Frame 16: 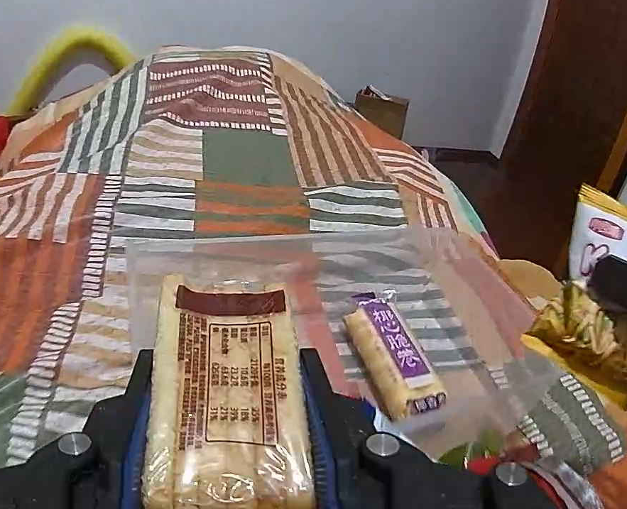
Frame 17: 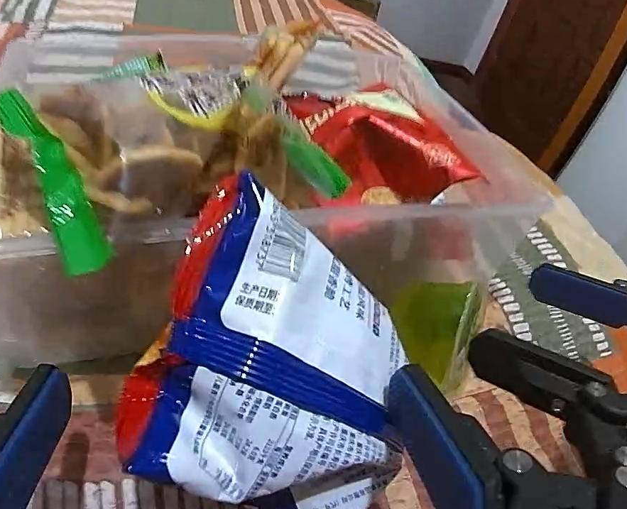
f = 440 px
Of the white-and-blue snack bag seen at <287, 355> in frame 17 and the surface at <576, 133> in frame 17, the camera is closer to the white-and-blue snack bag seen at <287, 355> in frame 17.
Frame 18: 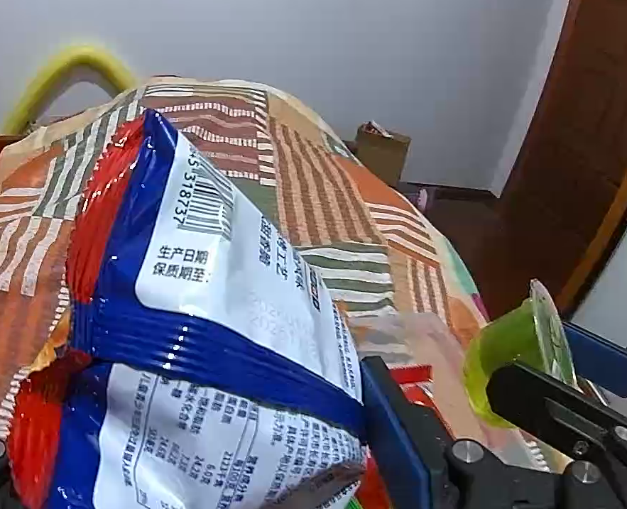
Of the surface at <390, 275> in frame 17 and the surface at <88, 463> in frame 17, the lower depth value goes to the surface at <88, 463> in frame 17.
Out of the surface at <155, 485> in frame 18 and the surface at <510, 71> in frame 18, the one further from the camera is the surface at <510, 71> in frame 18.
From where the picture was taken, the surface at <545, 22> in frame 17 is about 1702mm away.
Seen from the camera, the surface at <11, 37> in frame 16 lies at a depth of 1066mm.
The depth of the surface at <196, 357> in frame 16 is 106mm.
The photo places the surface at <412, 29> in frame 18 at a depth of 1625mm.
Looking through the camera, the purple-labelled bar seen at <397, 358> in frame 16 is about 288mm away.
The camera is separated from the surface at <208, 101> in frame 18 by 621mm.
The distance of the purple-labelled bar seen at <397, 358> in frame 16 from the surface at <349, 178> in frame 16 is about 292mm.
